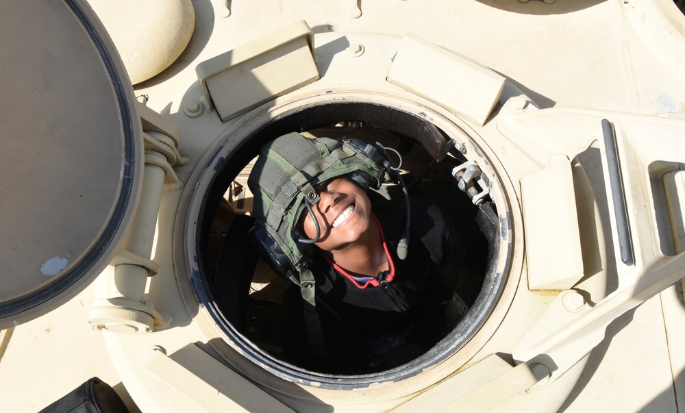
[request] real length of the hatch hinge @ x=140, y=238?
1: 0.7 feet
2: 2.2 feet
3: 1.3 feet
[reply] 3: 1.3 feet
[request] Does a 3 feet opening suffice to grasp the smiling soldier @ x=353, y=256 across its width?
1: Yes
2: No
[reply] 1: Yes
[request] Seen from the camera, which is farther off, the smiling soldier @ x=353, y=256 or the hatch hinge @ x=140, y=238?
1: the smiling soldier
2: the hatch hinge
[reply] 1: the smiling soldier
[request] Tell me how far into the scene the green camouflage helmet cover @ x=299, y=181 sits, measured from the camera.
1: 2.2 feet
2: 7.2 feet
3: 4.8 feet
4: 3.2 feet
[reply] 3: 4.8 feet
